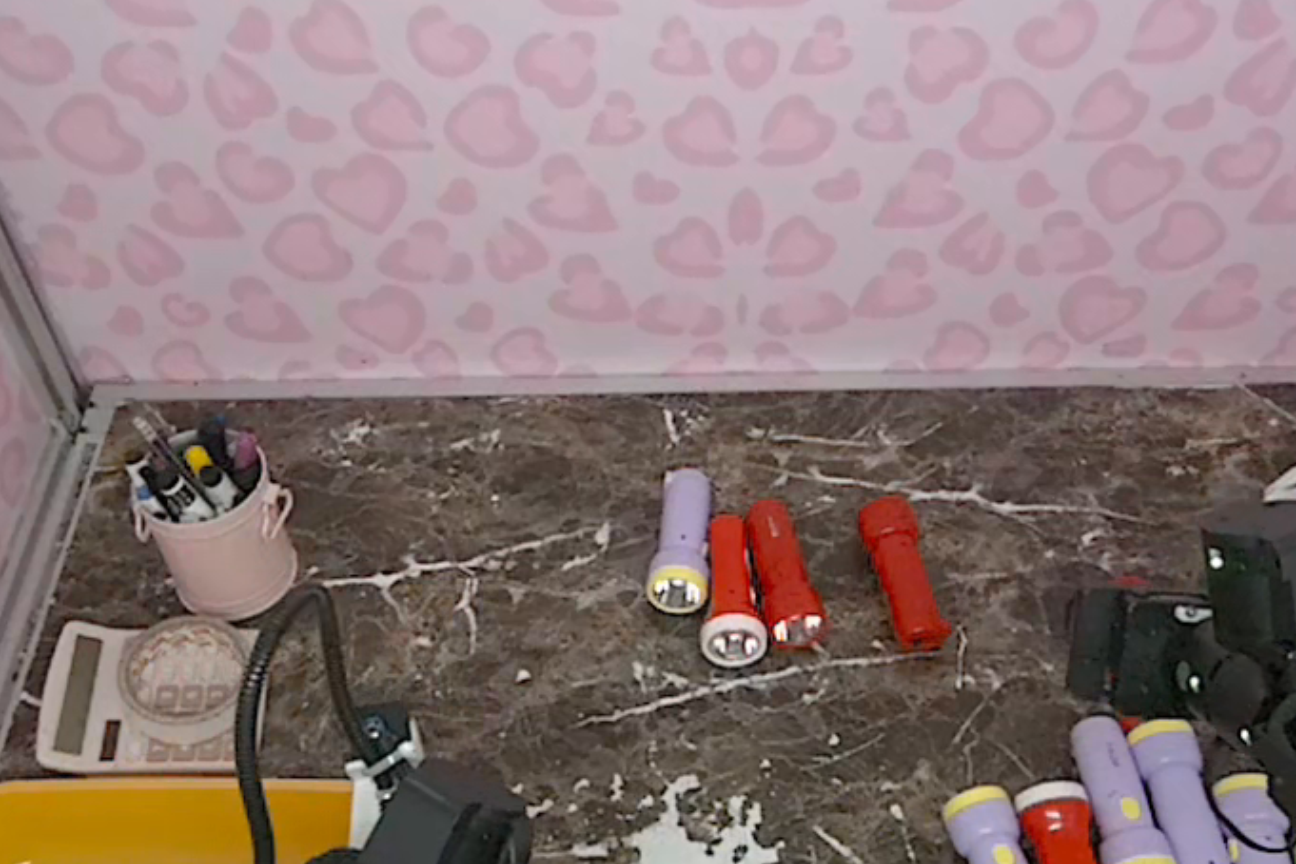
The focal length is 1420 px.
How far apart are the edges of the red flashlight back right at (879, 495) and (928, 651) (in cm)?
13.2
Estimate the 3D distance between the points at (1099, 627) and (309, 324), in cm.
74.2
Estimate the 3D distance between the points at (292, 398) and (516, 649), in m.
0.342
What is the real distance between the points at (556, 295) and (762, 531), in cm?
28.1
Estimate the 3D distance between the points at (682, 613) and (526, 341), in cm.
30.9
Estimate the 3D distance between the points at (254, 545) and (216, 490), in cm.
6.0
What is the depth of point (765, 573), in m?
1.071
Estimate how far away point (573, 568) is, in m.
1.109
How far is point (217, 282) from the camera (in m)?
1.187
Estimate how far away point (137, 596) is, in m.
1.099
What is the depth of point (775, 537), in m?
1.085
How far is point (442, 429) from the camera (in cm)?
120.8
